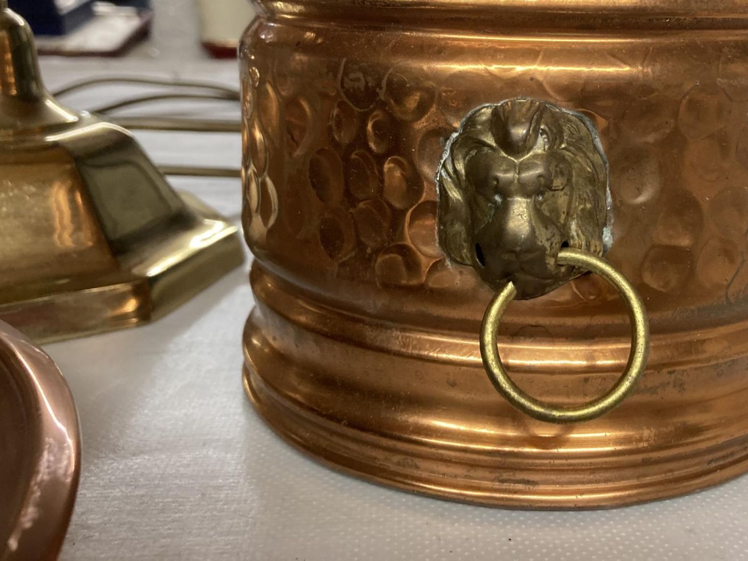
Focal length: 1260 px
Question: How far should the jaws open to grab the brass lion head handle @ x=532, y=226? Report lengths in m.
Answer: 0.049 m.

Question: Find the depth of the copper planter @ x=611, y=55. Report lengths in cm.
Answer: 36.6 cm.

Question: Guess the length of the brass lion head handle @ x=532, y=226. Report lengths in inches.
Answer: 3.7 in.

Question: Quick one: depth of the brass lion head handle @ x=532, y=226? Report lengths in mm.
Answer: 352 mm.

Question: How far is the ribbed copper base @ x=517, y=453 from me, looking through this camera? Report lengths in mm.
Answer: 388 mm.

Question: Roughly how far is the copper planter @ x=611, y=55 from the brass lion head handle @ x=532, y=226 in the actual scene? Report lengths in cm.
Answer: 5.6 cm.

